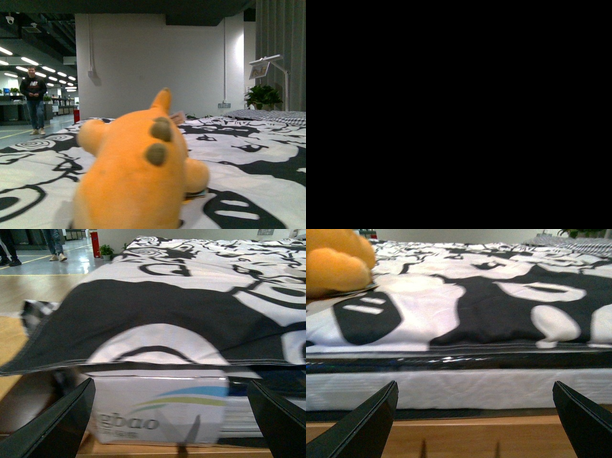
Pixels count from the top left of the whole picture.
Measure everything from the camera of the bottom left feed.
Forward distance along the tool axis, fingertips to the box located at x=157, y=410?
62 mm.
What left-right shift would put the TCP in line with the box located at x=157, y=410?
3 mm to the left.
